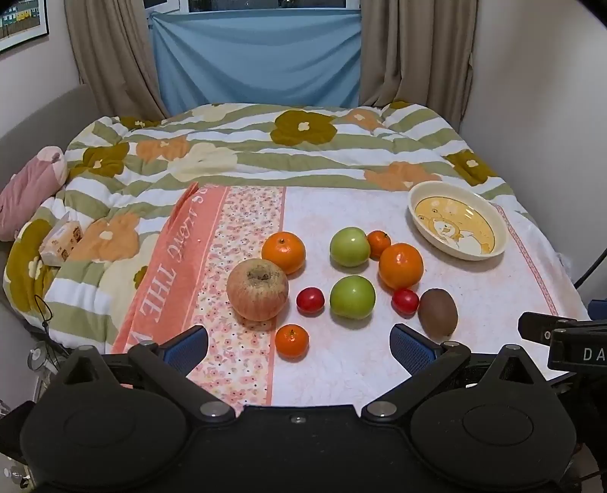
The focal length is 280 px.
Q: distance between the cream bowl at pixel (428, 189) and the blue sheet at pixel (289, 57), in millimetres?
I get 1278 millimetres.
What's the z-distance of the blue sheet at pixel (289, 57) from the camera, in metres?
Roughly 1.247 metres.
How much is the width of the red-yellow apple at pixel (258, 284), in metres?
Something like 0.068 metres.
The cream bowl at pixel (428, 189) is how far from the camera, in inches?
Somewhere near 19.1 inches.
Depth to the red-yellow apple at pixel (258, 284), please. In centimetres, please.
The camera is 29.8 centimetres from the red-yellow apple at pixel (258, 284).
